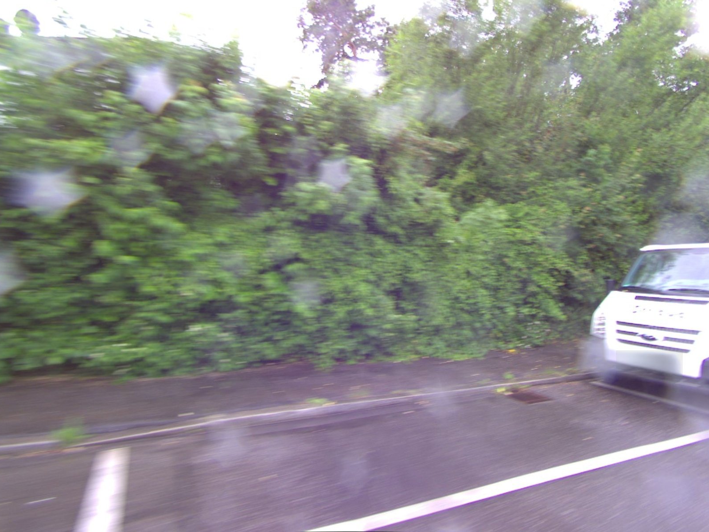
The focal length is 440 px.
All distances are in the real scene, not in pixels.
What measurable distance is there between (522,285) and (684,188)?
4896 millimetres

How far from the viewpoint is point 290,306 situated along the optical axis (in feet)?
19.3

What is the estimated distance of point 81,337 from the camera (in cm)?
511

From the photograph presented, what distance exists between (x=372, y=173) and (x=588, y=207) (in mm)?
4295

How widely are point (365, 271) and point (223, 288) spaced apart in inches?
87.8

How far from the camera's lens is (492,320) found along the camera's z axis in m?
7.69

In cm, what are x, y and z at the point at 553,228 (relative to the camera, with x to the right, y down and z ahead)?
(398, -72, 876)

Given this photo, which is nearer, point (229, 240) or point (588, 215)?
point (229, 240)

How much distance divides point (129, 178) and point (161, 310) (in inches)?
58.7

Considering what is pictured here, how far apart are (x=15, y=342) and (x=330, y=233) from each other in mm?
4008

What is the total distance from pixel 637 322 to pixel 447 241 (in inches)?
112

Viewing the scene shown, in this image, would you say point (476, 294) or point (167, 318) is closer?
point (167, 318)

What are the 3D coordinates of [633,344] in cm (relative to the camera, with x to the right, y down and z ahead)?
(337, 91, 528)

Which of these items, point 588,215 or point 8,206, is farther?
point 588,215

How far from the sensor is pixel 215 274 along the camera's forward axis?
547 cm

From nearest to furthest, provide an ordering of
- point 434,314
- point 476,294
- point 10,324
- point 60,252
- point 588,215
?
point 10,324
point 60,252
point 434,314
point 476,294
point 588,215

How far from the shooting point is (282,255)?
6027 millimetres

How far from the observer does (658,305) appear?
207 inches

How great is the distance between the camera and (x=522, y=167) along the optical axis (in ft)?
31.2

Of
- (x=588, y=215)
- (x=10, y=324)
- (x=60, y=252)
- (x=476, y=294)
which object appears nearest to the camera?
(x=10, y=324)

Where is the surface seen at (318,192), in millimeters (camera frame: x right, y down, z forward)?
(-472, -942, 5791)

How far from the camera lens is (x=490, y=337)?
311 inches

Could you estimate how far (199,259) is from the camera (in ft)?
18.0
